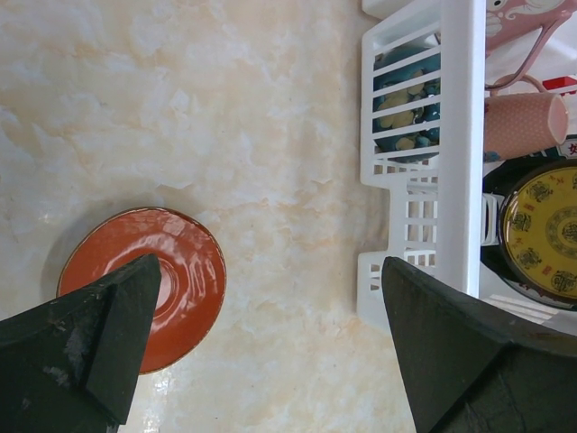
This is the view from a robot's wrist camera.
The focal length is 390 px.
> Fingertips to the white dish rack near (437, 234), what's the distance? Measure in mm.
200 mm
> How far would my fingertips travel in a straight line to get to the yellow plate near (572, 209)? Measure in mm.
425 mm
